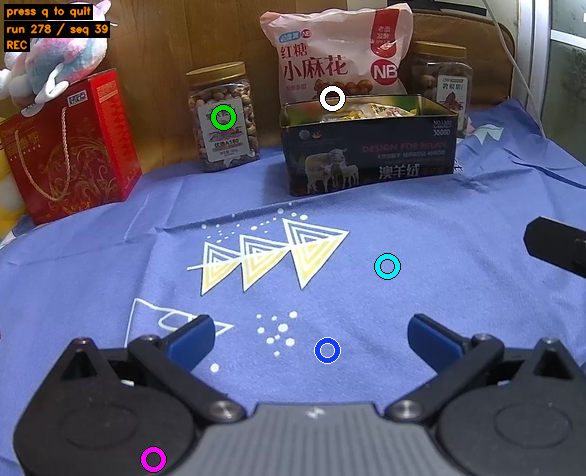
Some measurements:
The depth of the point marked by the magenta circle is 4.1 centimetres.
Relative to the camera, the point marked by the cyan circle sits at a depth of 24.3 centimetres.
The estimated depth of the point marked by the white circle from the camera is 40.2 centimetres.
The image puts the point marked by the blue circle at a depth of 19.2 centimetres.
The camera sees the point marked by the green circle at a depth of 40.5 centimetres.
